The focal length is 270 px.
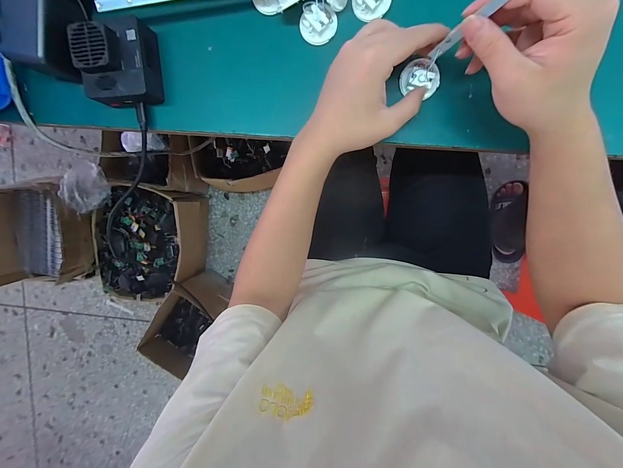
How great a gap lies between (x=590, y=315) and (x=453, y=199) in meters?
0.25

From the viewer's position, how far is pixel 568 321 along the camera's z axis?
0.28 m

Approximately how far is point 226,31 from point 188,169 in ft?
2.31

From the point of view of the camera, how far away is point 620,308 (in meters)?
0.25

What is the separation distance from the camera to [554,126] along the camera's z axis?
0.687ft

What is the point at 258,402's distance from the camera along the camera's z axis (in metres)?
0.23

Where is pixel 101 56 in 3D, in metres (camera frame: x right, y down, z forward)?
(-0.213, -0.180, 0.268)

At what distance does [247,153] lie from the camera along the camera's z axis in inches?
31.96

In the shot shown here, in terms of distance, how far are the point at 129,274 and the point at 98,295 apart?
47.8 cm

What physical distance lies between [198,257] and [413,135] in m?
0.97

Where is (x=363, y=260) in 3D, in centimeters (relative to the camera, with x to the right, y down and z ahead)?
(8.4, 4.3, 42.8)

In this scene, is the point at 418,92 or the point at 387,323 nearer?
the point at 418,92

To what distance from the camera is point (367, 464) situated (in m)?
0.18

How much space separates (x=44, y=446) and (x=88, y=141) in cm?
161.2

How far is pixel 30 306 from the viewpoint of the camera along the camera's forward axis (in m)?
1.28

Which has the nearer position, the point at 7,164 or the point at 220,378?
the point at 220,378

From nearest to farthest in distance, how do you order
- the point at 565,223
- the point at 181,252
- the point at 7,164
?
the point at 565,223 < the point at 181,252 < the point at 7,164

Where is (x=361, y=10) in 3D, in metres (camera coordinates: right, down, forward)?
(0.052, -0.230, 0.272)

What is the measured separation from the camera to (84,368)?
1283mm

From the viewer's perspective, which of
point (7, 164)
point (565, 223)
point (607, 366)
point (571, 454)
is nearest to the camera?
point (571, 454)

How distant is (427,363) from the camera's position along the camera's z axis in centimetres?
25.7

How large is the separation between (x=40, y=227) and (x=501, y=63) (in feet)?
4.44

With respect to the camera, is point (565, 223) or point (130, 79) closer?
point (565, 223)
